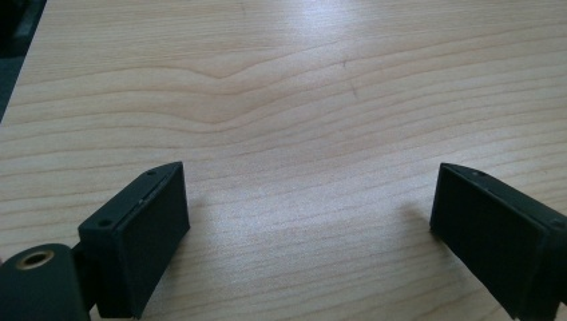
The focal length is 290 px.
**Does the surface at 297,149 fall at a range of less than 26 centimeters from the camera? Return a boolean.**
True

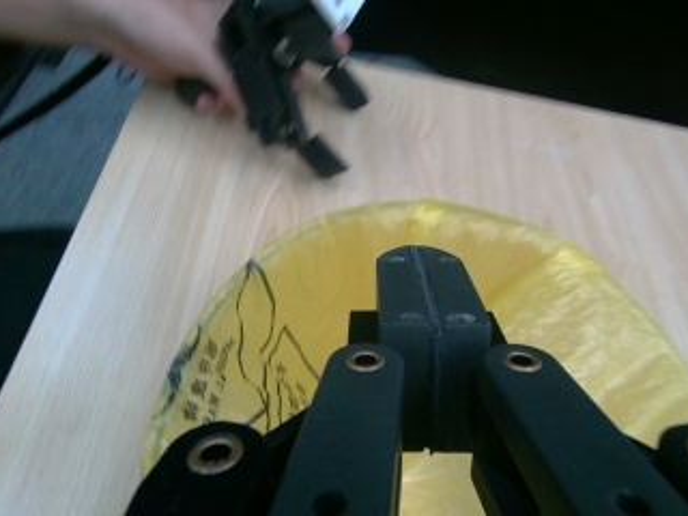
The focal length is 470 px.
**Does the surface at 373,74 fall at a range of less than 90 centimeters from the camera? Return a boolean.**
True

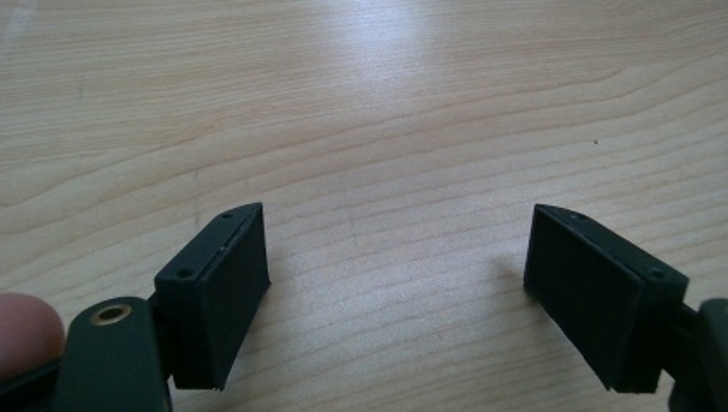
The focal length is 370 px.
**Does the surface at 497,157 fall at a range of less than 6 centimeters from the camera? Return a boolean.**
False

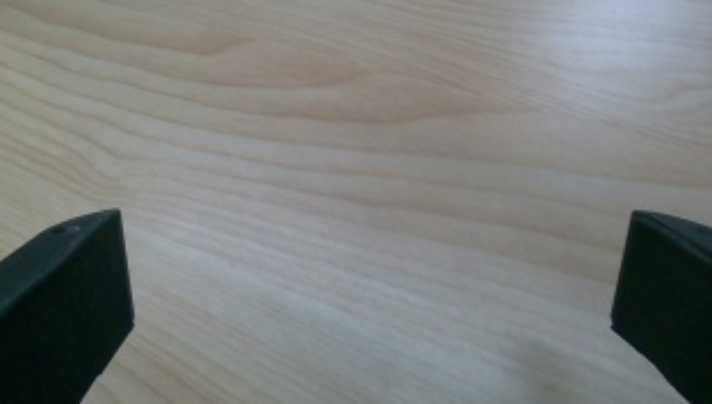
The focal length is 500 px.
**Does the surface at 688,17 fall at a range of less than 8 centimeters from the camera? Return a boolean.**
False

